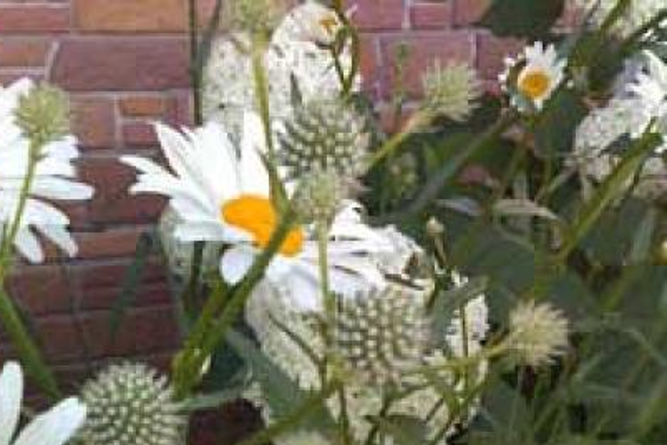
Input: I'd like the distance from the camera to the white daisy at (253, 213). In inches, please. No need to be exact.
Output: 22 inches
